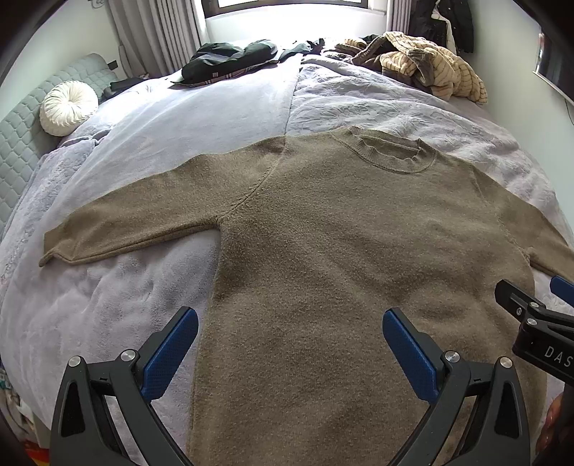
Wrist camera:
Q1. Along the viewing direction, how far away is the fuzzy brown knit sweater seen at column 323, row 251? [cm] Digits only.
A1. 21.7

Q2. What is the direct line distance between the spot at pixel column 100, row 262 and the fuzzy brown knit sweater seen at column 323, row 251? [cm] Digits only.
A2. 29.1

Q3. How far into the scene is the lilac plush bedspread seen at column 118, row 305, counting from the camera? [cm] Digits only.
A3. 18.8

